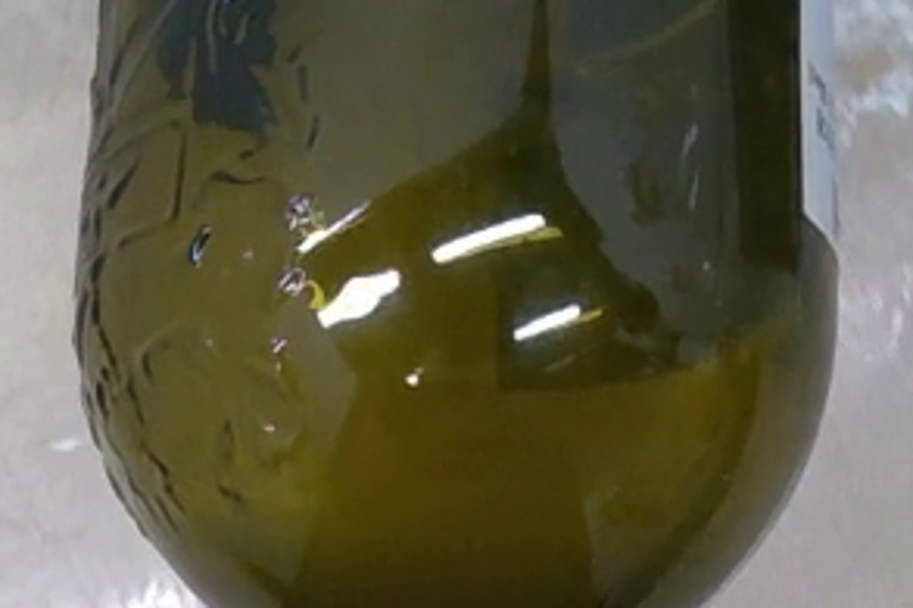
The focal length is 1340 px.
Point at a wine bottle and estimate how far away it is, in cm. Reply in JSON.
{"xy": [456, 266], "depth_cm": 11.1}
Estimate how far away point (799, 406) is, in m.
0.125
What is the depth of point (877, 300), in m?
0.224
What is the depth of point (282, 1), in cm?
11.6
